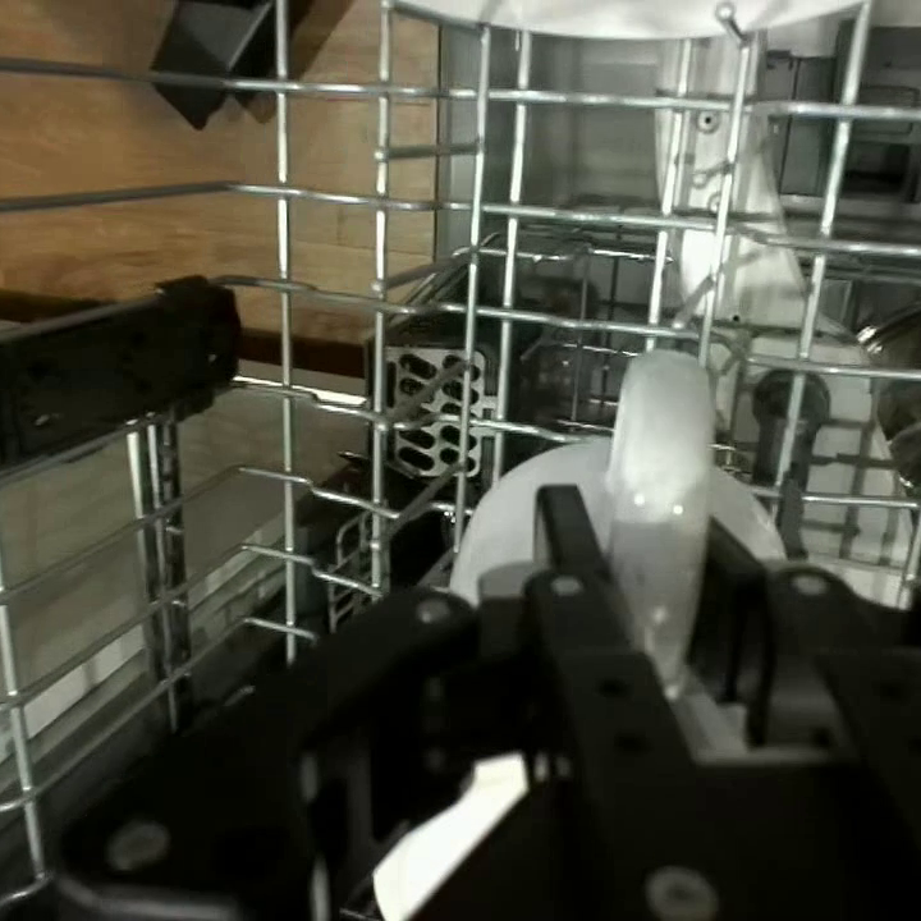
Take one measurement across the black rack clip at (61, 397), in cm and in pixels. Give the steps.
Physical size ≈ 4.6 cm
Endpoints: (41, 322), (75, 445)
Apparent size = √((75 - 41)² + (445 - 322)²) = 128 px
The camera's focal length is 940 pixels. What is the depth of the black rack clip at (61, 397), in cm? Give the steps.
Depth = focal length · physical size / apparent size = 940 · 4.6 / 128 = 33.8 cm
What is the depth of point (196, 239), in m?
1.109
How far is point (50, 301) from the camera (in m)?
1.212
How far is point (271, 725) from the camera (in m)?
0.105
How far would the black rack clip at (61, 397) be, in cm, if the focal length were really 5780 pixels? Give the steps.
Depth = focal length · physical size / apparent size = 5780 · 4.6 / 128 = 207.7 cm
